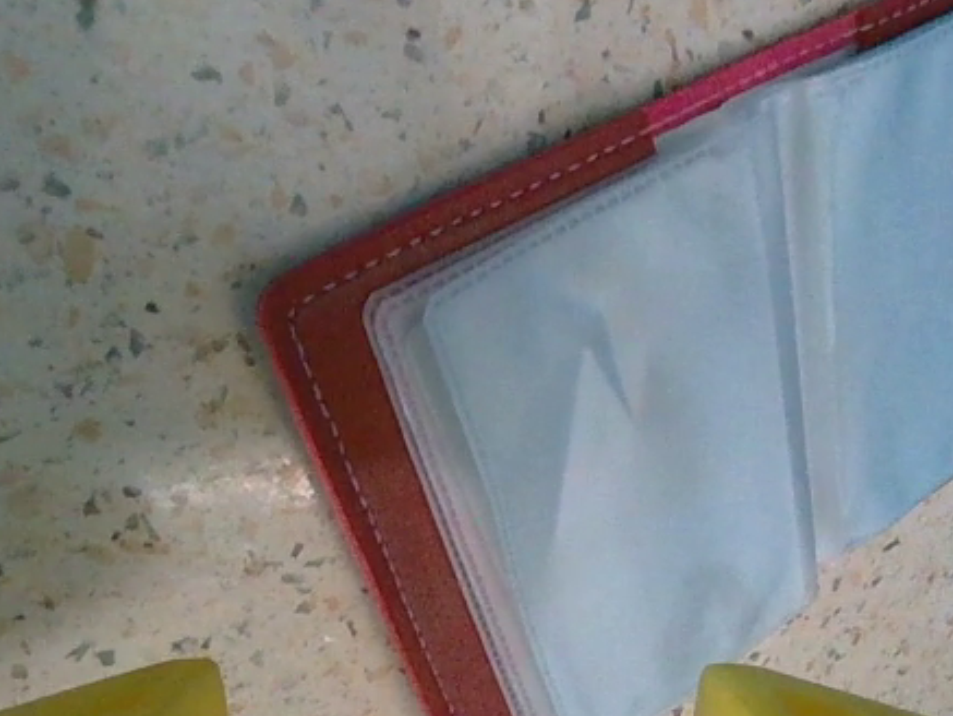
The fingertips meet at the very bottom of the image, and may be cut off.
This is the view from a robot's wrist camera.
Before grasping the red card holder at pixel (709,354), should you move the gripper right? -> yes
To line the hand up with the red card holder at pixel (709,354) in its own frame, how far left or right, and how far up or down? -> 0.04m to the right, 0.02m up
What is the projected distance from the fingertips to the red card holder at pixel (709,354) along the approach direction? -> 0.05m
